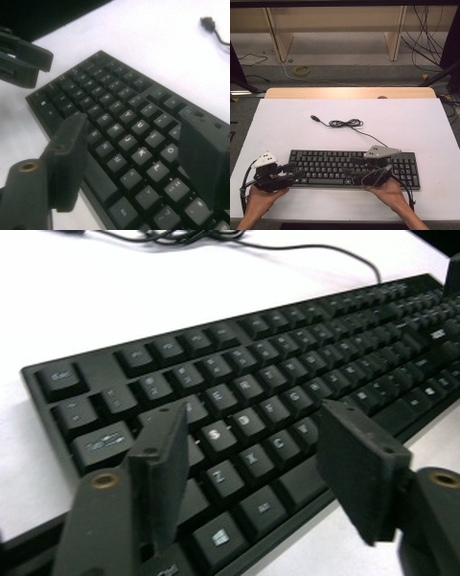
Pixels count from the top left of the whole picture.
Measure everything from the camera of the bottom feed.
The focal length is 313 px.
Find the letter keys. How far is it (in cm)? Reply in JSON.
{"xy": [250, 420], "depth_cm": 16.1}
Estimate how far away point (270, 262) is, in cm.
31.6
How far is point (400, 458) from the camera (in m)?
0.067
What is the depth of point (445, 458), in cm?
21.6
